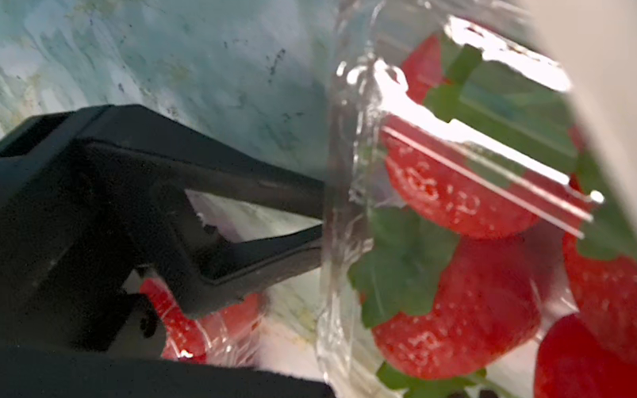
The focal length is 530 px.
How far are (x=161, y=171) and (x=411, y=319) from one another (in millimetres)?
84

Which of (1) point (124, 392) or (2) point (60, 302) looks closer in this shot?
(1) point (124, 392)

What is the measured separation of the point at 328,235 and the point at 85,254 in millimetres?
67

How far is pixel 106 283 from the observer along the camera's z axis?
178 millimetres

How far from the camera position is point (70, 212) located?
0.542 feet

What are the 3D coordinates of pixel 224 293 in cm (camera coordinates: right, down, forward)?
(-2.6, 2.6, 18.0)

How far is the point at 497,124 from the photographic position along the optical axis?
0.089 metres

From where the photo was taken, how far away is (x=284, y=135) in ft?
0.567

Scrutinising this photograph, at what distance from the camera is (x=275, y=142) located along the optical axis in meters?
0.177

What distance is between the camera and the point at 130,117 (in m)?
0.166

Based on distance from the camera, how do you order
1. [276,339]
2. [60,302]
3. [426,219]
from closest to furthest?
[426,219] < [60,302] < [276,339]

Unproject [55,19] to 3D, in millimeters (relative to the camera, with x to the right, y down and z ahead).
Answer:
(-107, -73, 250)

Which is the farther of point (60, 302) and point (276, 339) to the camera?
point (276, 339)

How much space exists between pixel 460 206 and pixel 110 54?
0.583 ft

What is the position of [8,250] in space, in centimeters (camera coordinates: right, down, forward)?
(-7.0, 1.0, 15.0)

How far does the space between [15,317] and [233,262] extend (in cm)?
5.2

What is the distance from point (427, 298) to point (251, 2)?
0.099m

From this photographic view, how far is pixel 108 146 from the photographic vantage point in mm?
161

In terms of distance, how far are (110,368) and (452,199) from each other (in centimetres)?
6.8

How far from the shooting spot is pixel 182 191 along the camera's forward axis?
0.564 feet

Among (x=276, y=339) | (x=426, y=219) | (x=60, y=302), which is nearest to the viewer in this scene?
(x=426, y=219)

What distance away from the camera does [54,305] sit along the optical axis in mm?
163
